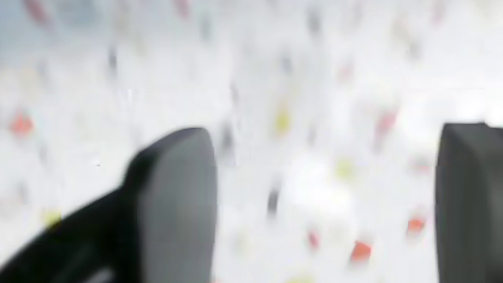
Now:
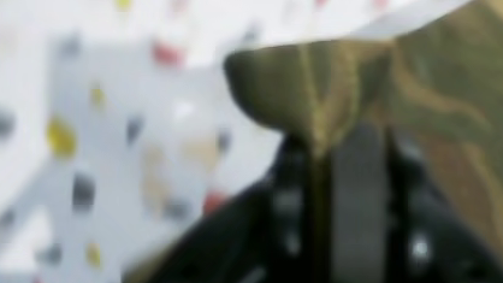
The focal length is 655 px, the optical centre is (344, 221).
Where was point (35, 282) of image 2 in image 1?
out of view
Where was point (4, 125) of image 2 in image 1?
out of view
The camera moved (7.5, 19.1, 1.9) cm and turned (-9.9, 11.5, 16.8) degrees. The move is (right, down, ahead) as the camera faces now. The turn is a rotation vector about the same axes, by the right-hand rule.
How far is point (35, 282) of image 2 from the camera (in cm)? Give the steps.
Match in image 1: out of view, so can't triangulate
Depth by eye ~ 22.8 cm
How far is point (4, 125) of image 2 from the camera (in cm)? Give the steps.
Match in image 1: out of view, so can't triangulate
Depth by eye ~ 22.8 cm
